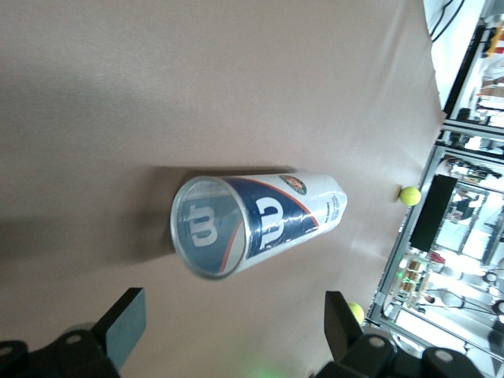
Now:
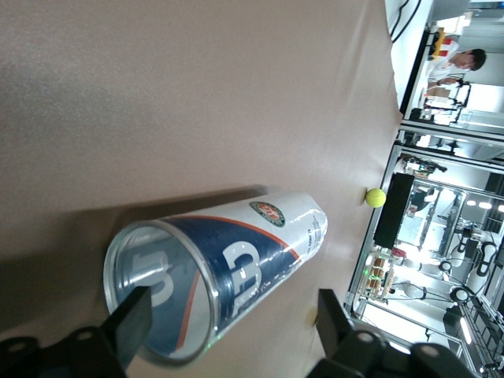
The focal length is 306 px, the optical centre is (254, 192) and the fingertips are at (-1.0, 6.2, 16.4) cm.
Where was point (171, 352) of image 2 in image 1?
[214, 273]
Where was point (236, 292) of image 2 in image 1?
[263, 231]
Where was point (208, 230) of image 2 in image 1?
[247, 187]
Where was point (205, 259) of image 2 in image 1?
[245, 205]
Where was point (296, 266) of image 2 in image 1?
[315, 231]
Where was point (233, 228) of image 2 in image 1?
[265, 189]
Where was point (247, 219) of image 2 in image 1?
[276, 184]
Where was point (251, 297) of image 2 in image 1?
[275, 239]
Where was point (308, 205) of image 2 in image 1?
[331, 185]
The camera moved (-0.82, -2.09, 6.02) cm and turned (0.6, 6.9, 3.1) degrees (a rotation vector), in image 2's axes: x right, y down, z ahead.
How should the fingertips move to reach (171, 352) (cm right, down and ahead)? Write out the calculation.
In image 1: (214, 273)
Lens distortion: small
With the camera's turn undone = (214, 273) rotated by (-0.6, -6.9, -3.1) degrees = (180, 281)
Parallax in y = 281 − 352 = -71 px
Pixels from centre = 281 − 192 = 89 px
Depth = (focal length × move down − pixels from centre × move ahead) ÷ parallax = (306 × (-2.09) − 89 × 6.02) ÷ (-71) = (-639.54 − 535.78) ÷ (-71) = -1175.32 ÷ (-71) = 16.6 cm
Right of the camera ≈ -4.6 cm
Down from the camera ≈ 8.8 cm
From the fingertips = (right, down, depth) − fingertips = (-4.6, 8.8, 16.6) − (-1.0, 6.2, 16.4) = (-3.6, 2.6, 0.2) cm
Between the fingers? no
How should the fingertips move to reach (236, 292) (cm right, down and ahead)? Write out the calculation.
In image 1: (263, 231)
Lens distortion: small
With the camera's turn undone = (263, 231) rotated by (-0.6, -6.9, -3.1) degrees = (228, 235)
Parallax in y = 235 − 292 = -57 px
Pixels from centre = 235 − 192 = 43 px
Depth = (focal length × move down − pixels from centre × move ahead) ÷ parallax = (306 × (-2.09) − 43 × 6.02) ÷ (-57) = (-639.54 − 258.86) ÷ (-57) = -898.4 ÷ (-57) = 15.8 cm
Right of the camera = (x − centre x) × depth ÷ focal length = (236 − 254) × 15.8 ÷ 306 = -0.9 cm
Down from the camera = (y − centre y) × depth ÷ focal length = (292 − 192) × 15.8 ÷ 306 = 5.2 cm
From the fingertips = (right, down, depth) − fingertips = (-0.9, 5.2, 15.8) − (-1.0, 6.2, 16.4) = (0.1, -1.0, -0.6) cm
Between the fingers? maybe
